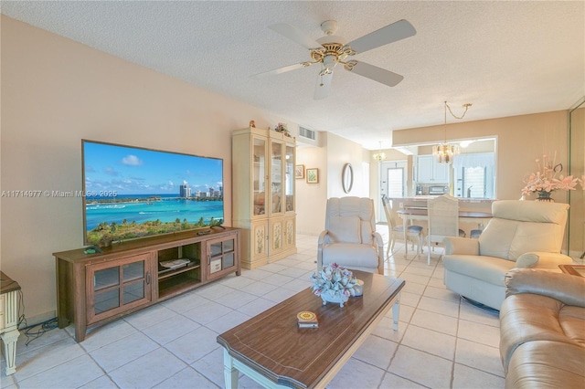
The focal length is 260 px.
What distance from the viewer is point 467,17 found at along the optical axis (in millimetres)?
2010

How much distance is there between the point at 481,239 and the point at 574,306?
1405 mm

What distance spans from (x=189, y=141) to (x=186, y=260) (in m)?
1.54

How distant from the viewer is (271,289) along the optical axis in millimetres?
3002

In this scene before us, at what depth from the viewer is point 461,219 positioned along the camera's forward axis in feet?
13.4

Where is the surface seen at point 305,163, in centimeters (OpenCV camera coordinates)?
(33, -77, 654)

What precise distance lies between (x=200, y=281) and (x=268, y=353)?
2032 mm

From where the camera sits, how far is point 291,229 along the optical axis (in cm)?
458

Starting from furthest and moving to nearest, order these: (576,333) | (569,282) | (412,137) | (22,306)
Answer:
1. (412,137)
2. (22,306)
3. (569,282)
4. (576,333)

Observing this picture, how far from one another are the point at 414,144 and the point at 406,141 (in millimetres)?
198

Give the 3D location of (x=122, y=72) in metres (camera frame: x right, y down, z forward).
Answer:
(-1.80, -1.29, 2.73)

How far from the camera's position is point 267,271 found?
12.0 feet

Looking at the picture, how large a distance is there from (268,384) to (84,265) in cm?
178

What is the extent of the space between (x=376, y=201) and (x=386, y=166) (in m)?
1.21

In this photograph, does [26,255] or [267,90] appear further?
[267,90]

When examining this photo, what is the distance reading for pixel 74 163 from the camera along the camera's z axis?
7.89 ft

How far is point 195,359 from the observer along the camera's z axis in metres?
1.80

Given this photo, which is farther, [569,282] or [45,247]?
[45,247]

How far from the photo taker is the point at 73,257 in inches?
80.6

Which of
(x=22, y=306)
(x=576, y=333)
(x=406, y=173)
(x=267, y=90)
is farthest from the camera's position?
(x=406, y=173)

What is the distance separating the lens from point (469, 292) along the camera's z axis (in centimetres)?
258

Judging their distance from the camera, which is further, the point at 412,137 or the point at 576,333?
the point at 412,137

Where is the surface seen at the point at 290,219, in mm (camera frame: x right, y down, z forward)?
(-40, 440, 4531)
